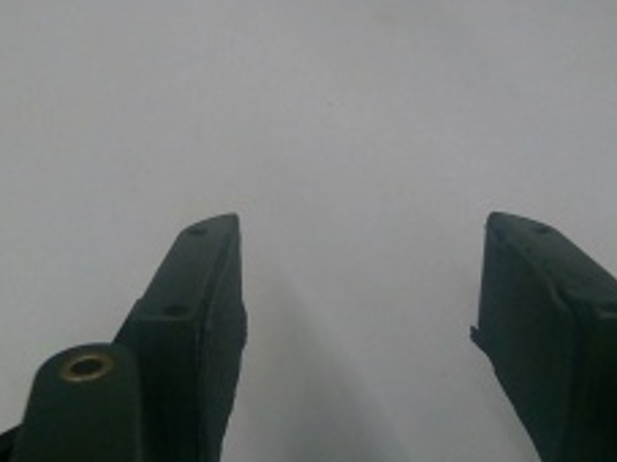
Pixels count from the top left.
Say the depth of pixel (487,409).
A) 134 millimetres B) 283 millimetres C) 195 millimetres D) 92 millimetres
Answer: A) 134 millimetres
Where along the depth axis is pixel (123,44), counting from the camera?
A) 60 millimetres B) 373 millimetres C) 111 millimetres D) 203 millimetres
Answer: D) 203 millimetres
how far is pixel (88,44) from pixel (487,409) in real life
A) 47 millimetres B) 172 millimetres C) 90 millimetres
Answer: B) 172 millimetres
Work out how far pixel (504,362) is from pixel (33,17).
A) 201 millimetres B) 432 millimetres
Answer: A) 201 millimetres
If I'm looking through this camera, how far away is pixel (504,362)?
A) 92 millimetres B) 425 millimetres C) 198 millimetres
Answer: A) 92 millimetres
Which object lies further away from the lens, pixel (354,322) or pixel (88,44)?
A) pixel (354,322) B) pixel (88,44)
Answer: B) pixel (88,44)
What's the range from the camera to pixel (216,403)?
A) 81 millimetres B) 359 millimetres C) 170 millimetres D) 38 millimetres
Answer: A) 81 millimetres
